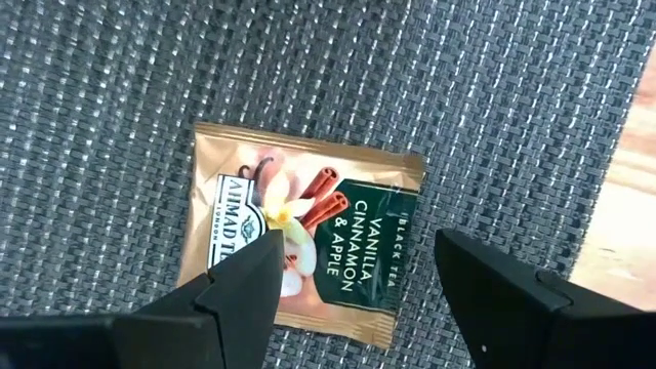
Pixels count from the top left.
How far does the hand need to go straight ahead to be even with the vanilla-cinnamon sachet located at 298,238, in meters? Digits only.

0.006

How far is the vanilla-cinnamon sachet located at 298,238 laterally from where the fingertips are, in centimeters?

left: 2.2

